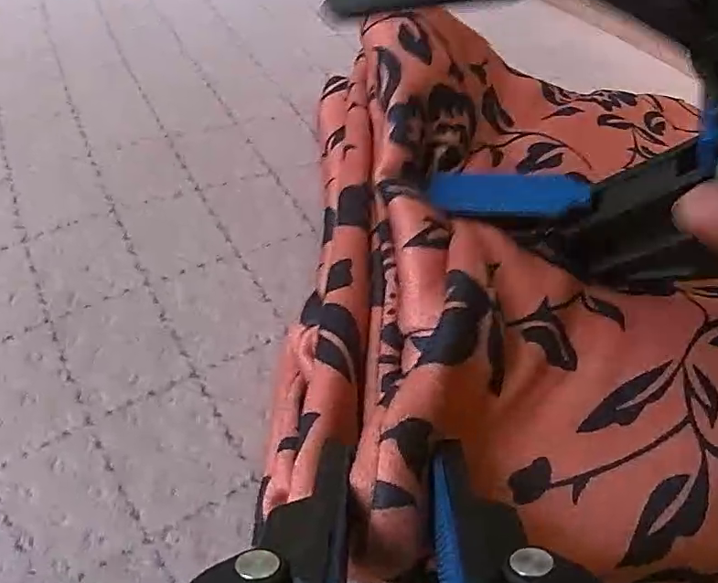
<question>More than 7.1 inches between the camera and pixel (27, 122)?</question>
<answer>Yes.</answer>
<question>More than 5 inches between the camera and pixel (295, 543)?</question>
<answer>No.</answer>
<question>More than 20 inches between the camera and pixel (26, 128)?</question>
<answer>No.</answer>
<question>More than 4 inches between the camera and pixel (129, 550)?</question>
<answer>Yes.</answer>
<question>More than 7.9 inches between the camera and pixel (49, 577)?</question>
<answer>No.</answer>
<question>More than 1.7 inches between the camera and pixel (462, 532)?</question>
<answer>Yes.</answer>
